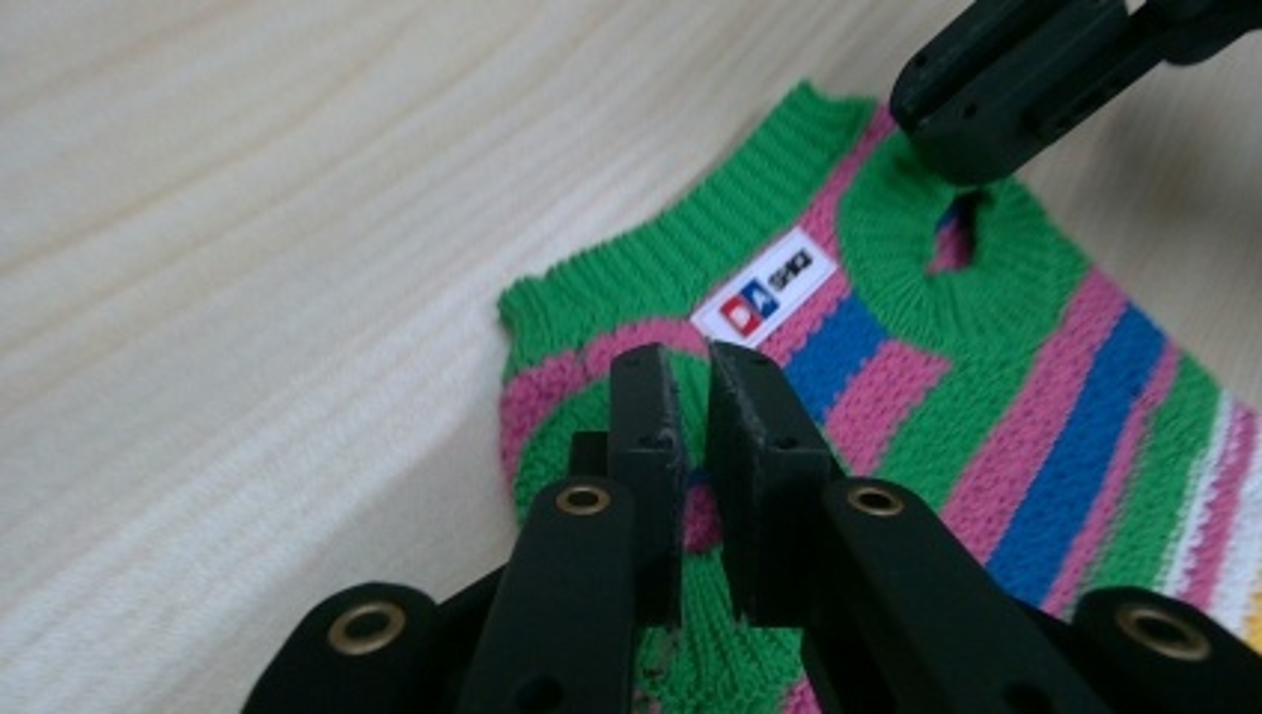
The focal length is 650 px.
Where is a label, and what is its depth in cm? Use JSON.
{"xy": [760, 298], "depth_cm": 14.1}
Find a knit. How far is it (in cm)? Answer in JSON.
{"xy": [1001, 391], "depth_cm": 15.1}
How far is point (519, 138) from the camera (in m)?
0.16
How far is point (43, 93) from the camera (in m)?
0.14
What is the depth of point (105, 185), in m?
0.13
